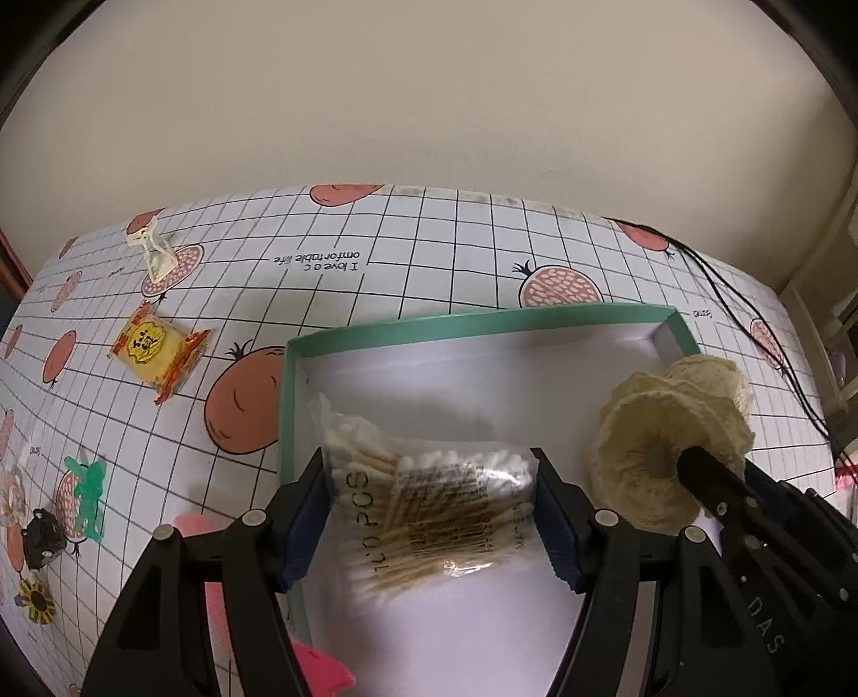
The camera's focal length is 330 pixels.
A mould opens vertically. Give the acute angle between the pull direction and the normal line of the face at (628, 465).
About 33 degrees.

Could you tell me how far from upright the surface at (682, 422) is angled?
About 17 degrees.

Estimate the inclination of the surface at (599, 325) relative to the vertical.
About 19 degrees.

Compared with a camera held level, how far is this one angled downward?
About 57 degrees.

